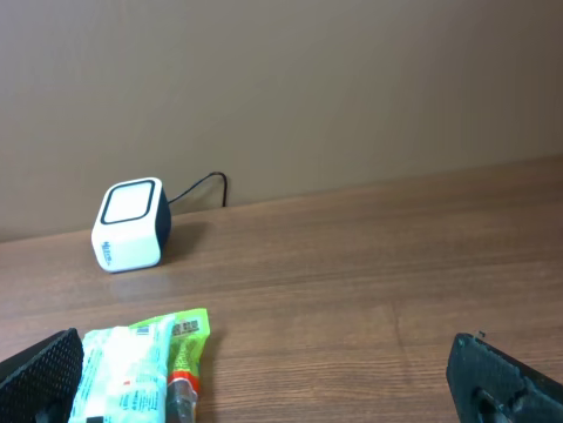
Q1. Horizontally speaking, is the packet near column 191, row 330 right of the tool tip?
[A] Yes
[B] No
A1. B

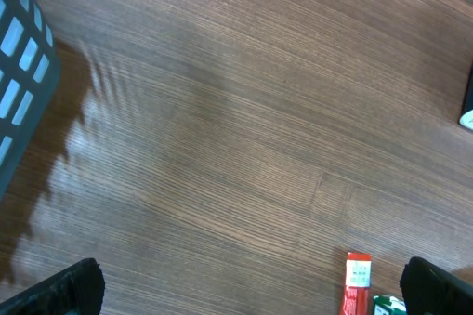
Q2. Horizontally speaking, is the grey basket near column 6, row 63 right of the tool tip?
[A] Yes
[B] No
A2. B

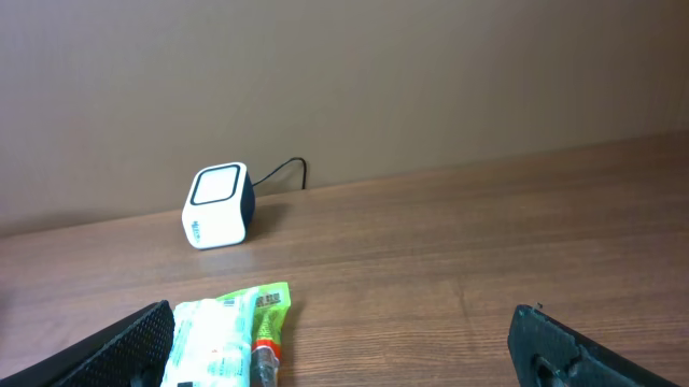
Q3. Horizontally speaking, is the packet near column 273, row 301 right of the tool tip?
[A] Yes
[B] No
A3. B

